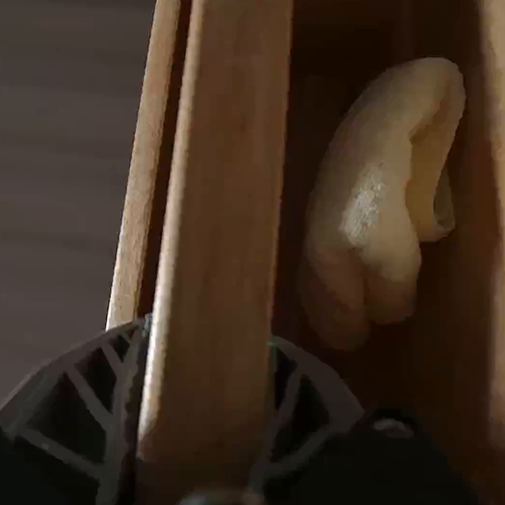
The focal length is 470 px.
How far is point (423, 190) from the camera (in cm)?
28.6
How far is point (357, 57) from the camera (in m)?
0.482
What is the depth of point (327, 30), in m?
0.453
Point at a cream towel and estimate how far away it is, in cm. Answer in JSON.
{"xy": [376, 204], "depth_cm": 26.2}
